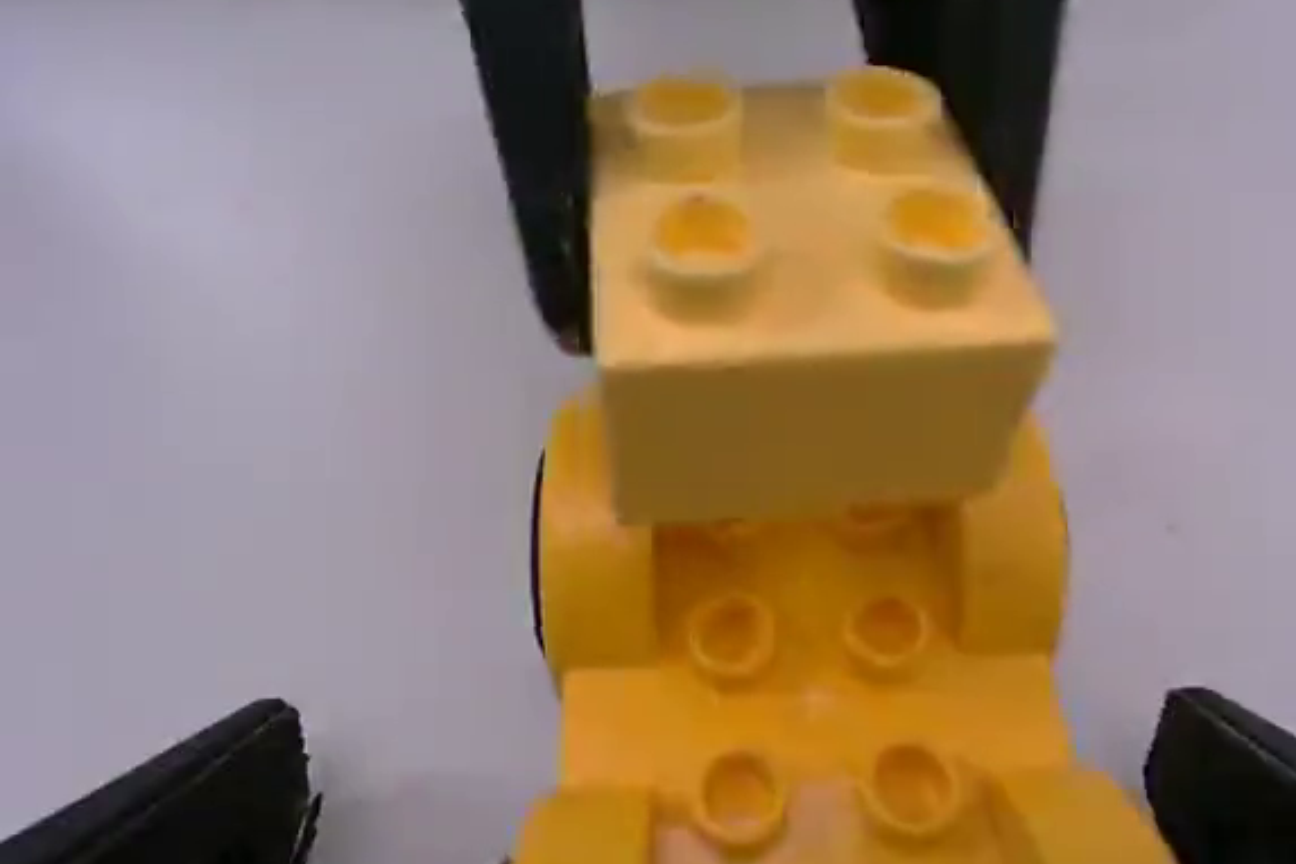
depth at the pale yellow brick at 804,295: 6.4 centimetres
the pale yellow brick at 804,295 breadth: 3.2 centimetres
